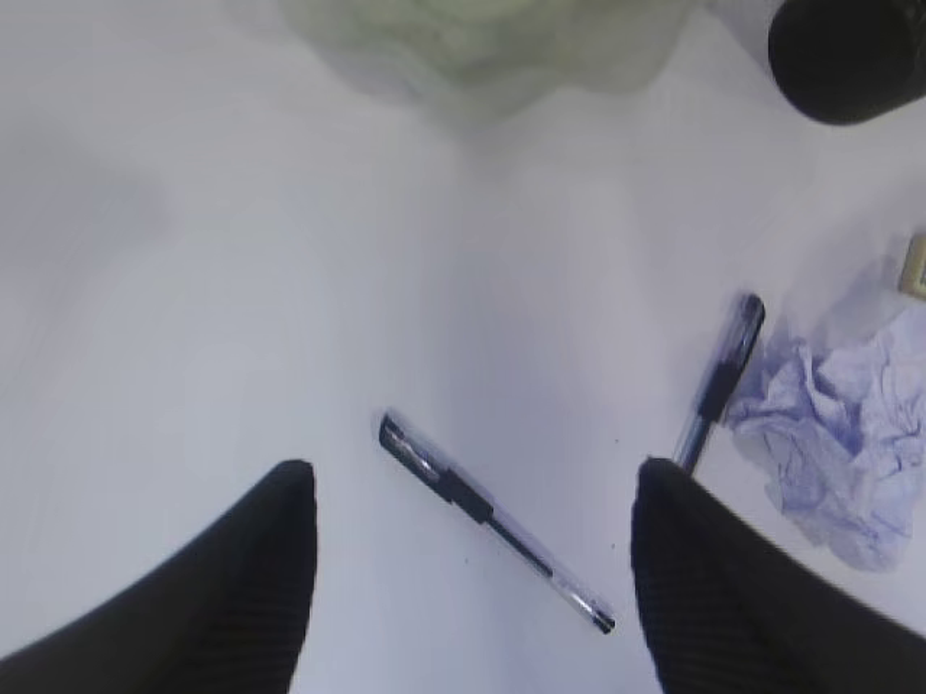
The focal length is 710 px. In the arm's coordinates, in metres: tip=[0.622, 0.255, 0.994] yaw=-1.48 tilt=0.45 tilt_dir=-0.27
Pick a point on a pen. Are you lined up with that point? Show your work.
Pen: at (407, 448)
Spot straight below the gripper: (393, 411)
Gap right in the picture ≈ 0.006 m
Gap up in the picture ≈ -0.018 m
Picture right, in the arm's axes = (cos(yaw), sin(yaw)) = (cos(-1.48), sin(-1.48)) = (0.091, -0.996)
Picture up, in the arm's axes = (-sin(yaw), cos(yaw)) = (0.996, 0.091)
Move = gap right × picture right + gap up × picture up = 0.006 × (0.091, -0.996) + (-0.018) × (0.996, 0.091) = (-0.017, -0.008) m
New position = tip + move = (0.622, 0.255) + (-0.017, -0.008) = (0.605, 0.247) m
Distance to move = √((-0.017)² + (-0.008)²) = 0.019 m
Lined up (within 0.02 m)? 0.019 < 0.02, so yes
